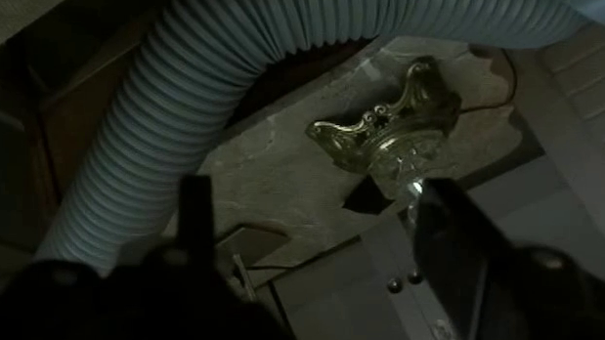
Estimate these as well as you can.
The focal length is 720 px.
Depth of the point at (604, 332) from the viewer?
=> 10.6cm.
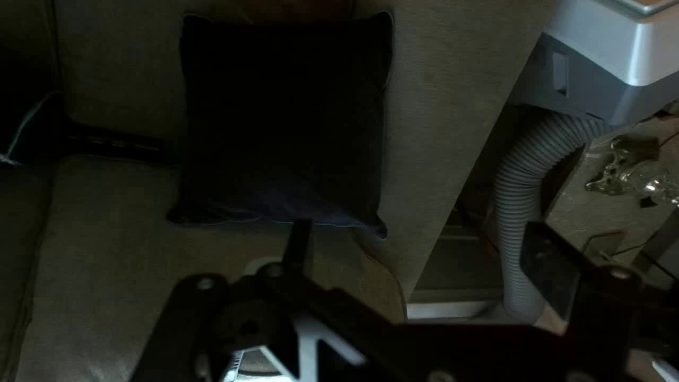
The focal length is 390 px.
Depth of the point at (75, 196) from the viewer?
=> 78.3cm.
